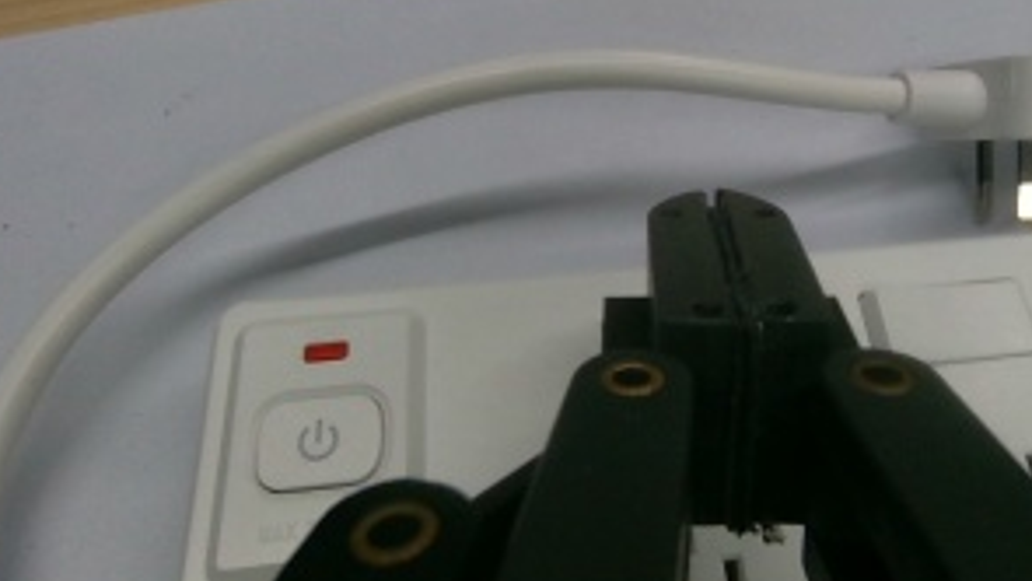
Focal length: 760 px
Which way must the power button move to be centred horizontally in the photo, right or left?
right

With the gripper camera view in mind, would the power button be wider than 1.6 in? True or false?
False.

